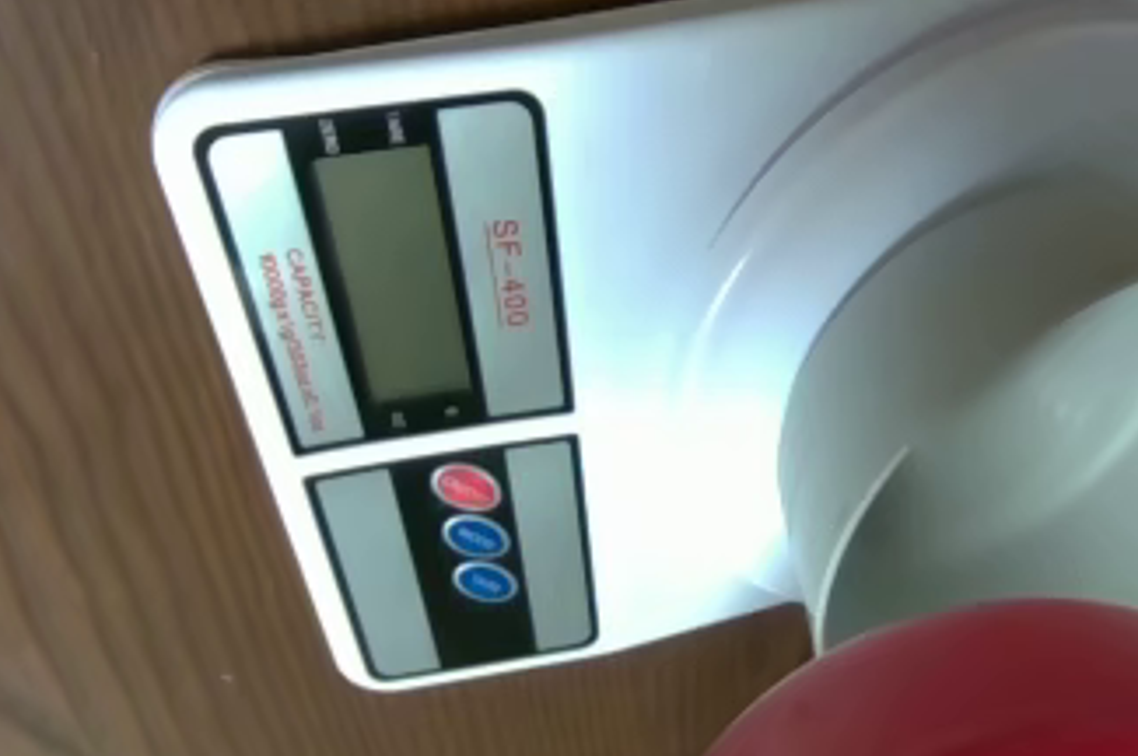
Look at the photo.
Input: To group a napkin with the grey display, which side of the photo, right or left, should it be placed on?
Output: Left
Input: With pixel columns counted from the left edge, is the grey display's column minus the centre column positive or negative?
Output: Negative
